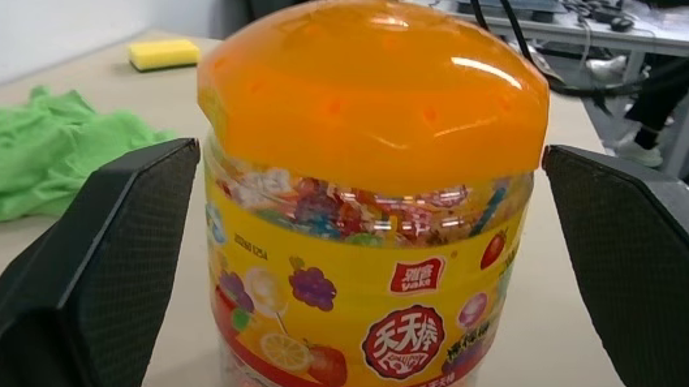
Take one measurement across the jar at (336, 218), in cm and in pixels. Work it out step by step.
Actual size: about 12.2 cm
Edge pixels: (206, 218), (525, 218)
Apparent size = 525 - 206 = 319 px
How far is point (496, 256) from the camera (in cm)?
18.5
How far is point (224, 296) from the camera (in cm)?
20.3
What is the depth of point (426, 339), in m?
0.18
